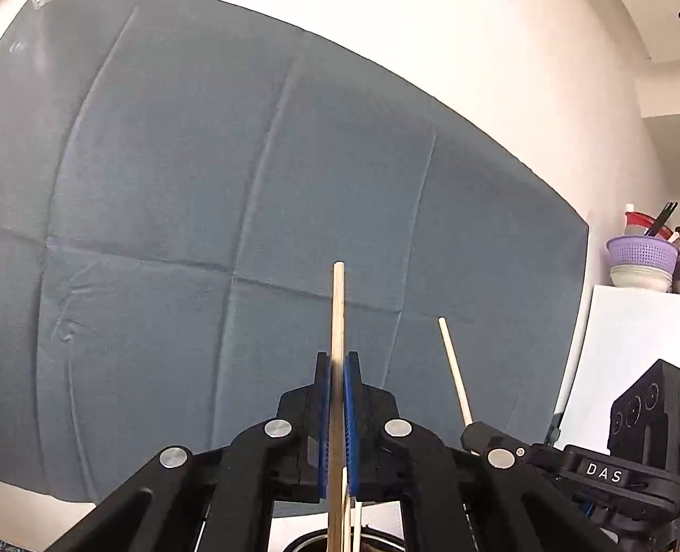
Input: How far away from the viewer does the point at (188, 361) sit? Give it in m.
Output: Maybe 0.30 m.
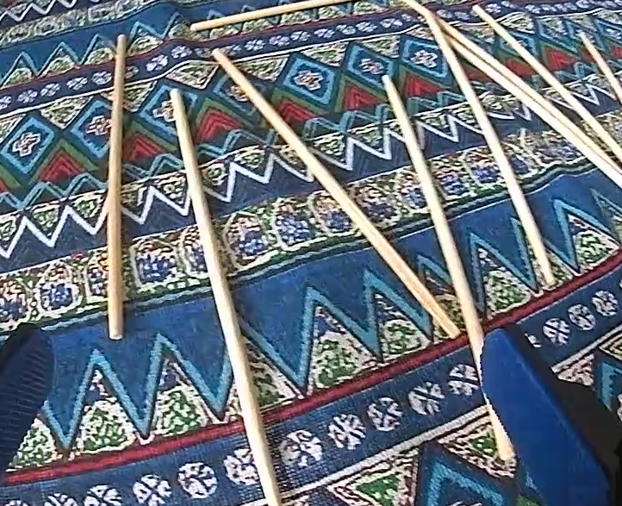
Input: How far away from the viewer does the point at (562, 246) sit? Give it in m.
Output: Maybe 0.21 m.
